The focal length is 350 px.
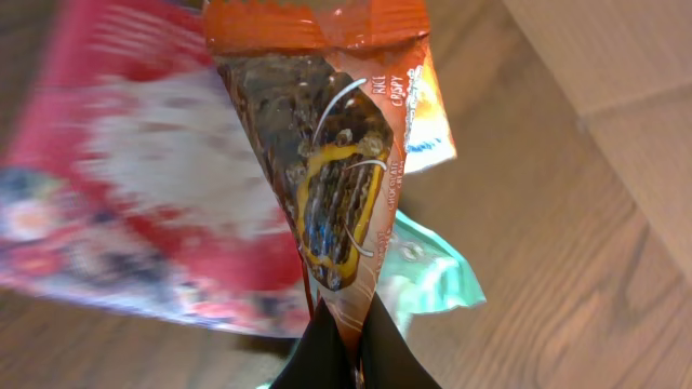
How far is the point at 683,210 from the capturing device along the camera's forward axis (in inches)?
11.59

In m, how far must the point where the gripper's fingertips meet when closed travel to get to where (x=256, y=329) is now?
0.060

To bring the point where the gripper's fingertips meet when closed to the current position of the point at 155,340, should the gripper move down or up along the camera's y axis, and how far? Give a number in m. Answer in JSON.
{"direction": "down", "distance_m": 0.038}

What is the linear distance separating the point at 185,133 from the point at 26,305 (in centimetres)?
11.3

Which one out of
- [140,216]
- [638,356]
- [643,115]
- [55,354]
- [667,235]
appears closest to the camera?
[140,216]

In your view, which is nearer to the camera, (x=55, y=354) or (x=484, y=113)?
(x=55, y=354)

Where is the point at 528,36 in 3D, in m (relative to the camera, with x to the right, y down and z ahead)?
(0.149, -0.126, 0.280)

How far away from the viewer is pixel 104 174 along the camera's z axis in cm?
11.9

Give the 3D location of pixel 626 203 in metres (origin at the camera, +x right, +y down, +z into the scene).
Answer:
(0.251, 0.009, 0.308)

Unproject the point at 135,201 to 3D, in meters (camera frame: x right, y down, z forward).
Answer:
(-0.073, 0.003, 0.122)

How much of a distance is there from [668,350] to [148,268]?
0.420 metres

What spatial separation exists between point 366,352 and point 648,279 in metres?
0.366

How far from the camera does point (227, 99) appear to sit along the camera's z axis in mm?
135

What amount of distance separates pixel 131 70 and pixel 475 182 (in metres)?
0.213

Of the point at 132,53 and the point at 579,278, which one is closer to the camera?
the point at 132,53

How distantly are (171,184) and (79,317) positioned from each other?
92 millimetres

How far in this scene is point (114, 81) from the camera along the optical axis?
0.402 feet

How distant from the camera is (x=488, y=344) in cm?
24.0

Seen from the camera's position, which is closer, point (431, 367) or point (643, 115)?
point (431, 367)

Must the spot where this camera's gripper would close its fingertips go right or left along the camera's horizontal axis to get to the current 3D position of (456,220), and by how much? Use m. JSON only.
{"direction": "right", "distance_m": 0.078}

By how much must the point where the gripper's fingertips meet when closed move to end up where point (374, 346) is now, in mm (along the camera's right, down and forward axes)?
(6, -7, -31)

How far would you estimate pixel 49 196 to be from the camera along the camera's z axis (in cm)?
11.5

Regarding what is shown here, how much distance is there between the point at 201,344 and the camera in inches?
7.00

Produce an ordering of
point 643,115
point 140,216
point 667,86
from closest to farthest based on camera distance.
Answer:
point 140,216, point 667,86, point 643,115

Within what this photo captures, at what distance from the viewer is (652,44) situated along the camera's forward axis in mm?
234

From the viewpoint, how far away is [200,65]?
0.133m

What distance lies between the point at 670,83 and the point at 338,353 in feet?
1.014
